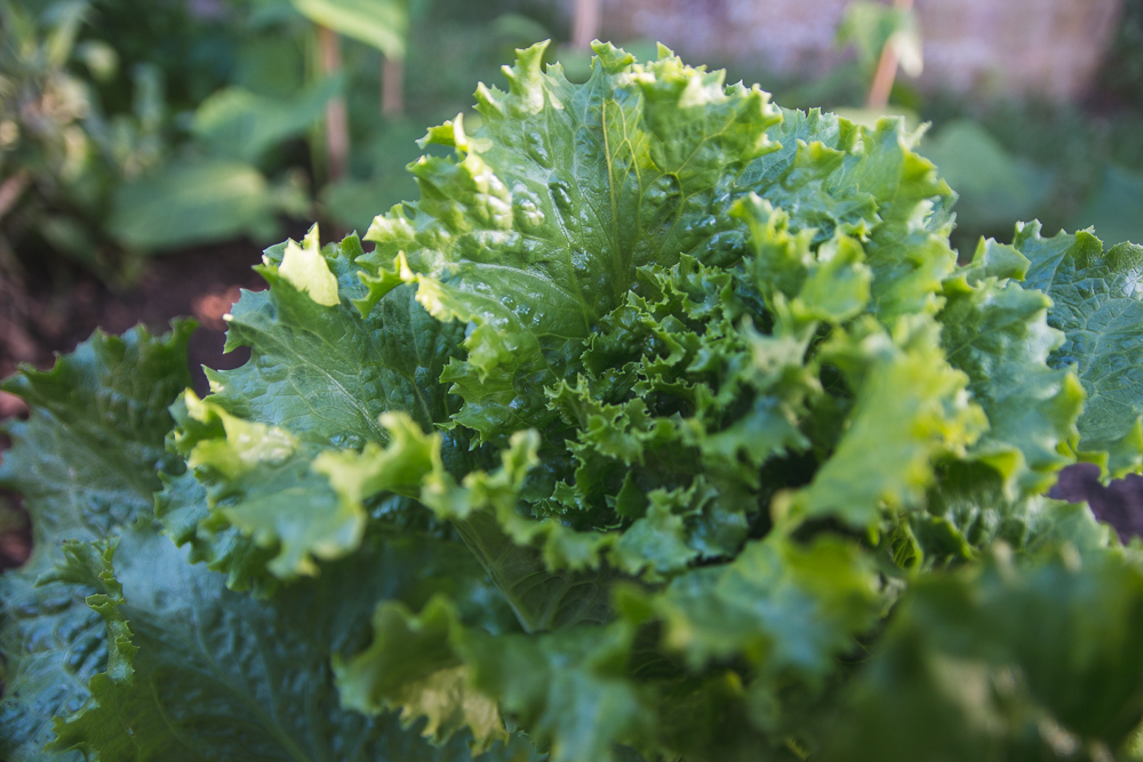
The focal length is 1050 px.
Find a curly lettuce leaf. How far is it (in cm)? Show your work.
Pixel: (564, 215)
Opposite edges: (444, 376), (721, 74)
Span in the image = sqrt((721 - 444)**2 + (376 - 74)**2) = 410 px
Physical span ~ 13.4 cm
Depth = focal length * physical span / span in the image = 1050 * 13.4 / 410 = 34.3 cm
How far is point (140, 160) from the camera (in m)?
0.84
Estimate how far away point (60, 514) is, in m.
0.41
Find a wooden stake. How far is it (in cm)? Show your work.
Pixel: (334, 107)
Opposite edges: (328, 27), (340, 178)
Span in the image = sqrt((340 - 328)**2 + (178 - 27)**2) = 151 px
Physical span ~ 12.5 cm
Depth = focal length * physical span / span in the image = 1050 * 12.5 / 151 = 86.9 cm
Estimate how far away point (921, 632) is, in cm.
23.0
